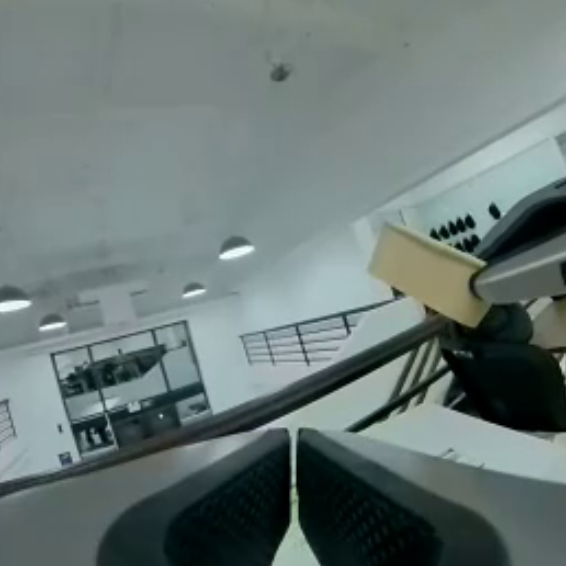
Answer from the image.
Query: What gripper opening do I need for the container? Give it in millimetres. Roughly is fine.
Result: Around 47 mm across.
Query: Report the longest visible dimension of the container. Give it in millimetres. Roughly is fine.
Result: I'd guess 89 mm.
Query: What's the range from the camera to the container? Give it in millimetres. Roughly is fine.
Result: It's about 235 mm away.
